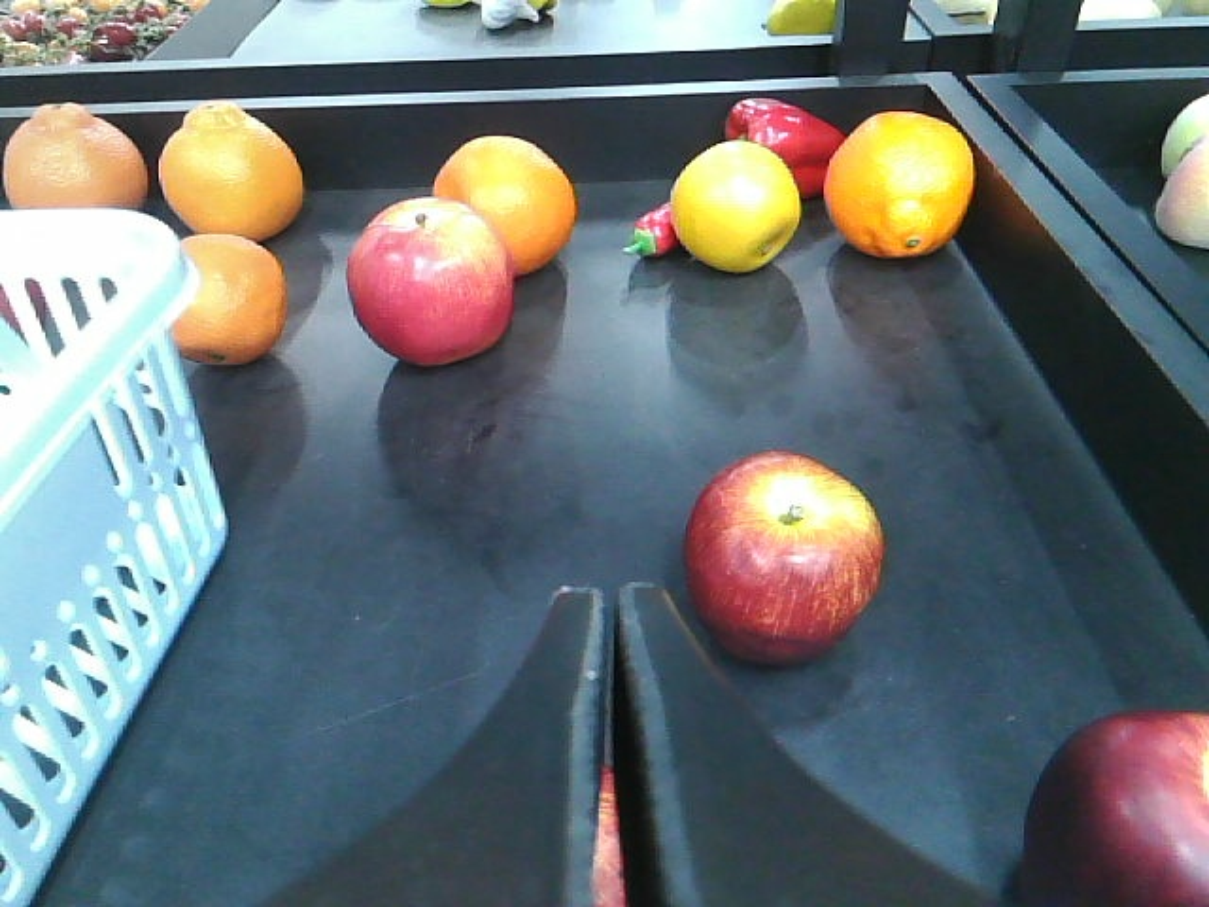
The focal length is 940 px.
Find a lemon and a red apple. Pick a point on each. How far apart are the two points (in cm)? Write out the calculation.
Lemon: at (735, 206), depth ≈ 59.4 cm
Red apple: at (784, 552), depth ≈ 33.8 cm
Difference in the image plane ≈ 18.5 cm
Depth difference = 59.4 - 33.8 = 25.6 cm
Total distance = sqrt(difference in the image plane^2 + depth difference^2) = sqrt(18.5^2 + 25.6^2) = 31.6 cm
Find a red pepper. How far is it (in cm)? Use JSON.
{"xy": [784, 133], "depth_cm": 69.6}
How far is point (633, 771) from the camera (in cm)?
9.4
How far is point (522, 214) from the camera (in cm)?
60.5
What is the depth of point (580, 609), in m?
0.110
